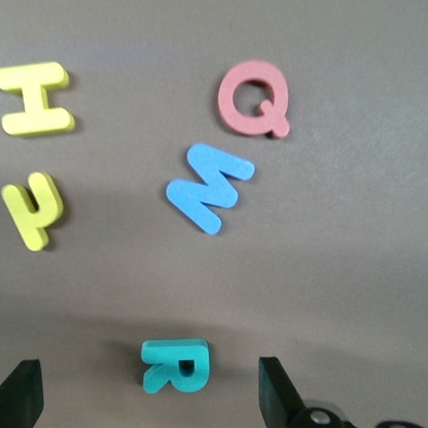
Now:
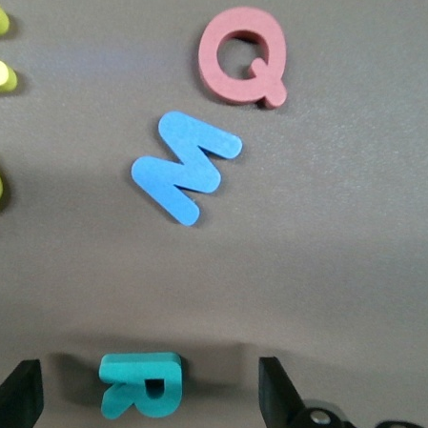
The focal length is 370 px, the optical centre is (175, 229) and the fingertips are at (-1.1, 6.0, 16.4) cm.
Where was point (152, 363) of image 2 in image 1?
[184, 347]
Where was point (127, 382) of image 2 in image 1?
[164, 363]
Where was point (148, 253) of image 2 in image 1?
[179, 257]
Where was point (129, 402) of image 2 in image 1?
[165, 379]
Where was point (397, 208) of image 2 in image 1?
[385, 216]
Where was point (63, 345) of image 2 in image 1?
[112, 333]
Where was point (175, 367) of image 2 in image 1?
[203, 351]
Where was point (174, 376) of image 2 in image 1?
[203, 358]
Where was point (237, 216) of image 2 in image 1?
[252, 226]
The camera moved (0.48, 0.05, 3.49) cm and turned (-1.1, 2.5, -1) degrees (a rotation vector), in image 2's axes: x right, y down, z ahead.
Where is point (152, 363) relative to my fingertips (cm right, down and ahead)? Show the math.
In image 1: (184, 347)
Lens distortion: small
With the camera's turn undone = (184, 347) rotated by (1.1, -2.5, 1) degrees = (166, 339)
Disparity in y = 339 − 363 = -24 px
Pixels from centre = 339 − 229 = 110 px
Depth = (focal length × move down − pixels from centre × move ahead) / disparity = (370 × 0.05 − 110 × 3.49) / (-24) = (18.5 − 383.9) / (-24) = -365.4 / (-24) = 15.2 cm
Right of the camera = (x − centre x) × depth / focal length = (152 − 175) × 15.2 / 370 = -0.9 cm
Down from the camera = (y − centre y) × depth / focal length = (363 − 229) × 15.2 / 370 = 5.5 cm
From the fingertips = (right, down, depth) − fingertips = (-0.9, 5.5, 15.2) − (-1.1, 6.0, 16.4) = (0.2, -0.5, -1.2) cm
Is that point where the fingertips would close? yes
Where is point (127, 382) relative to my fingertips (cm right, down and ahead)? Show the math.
In image 1: (164, 363)
Lens distortion: small
With the camera's turn undone = (164, 363) rotated by (1.1, -2.5, 1) degrees = (146, 355)
Disparity in y = 355 − 382 = -27 px
Pixels from centre = 355 − 229 = 126 px
Depth = (focal length × move down − pixels from centre × move ahead) / disparity = (370 × 0.05 − 126 × 3.49) / (-27) = (18.5 − 439.74) / (-27) = -421.24 / (-27) = 15.6 cm
Right of the camera = (x − centre x) × depth / focal length = (127 − 175) × 15.6 / 370 = -2.0 cm
Down from the camera = (y − centre y) × depth / focal length = (382 − 229) × 15.6 / 370 = 6.5 cm
From the fingertips = (right, down, depth) − fingertips = (-2.0, 6.5, 15.6) − (-1.1, 6.0, 16.4) = (-0.9, 0.5, -0.8) cm
Is that point where the fingertips would close? yes
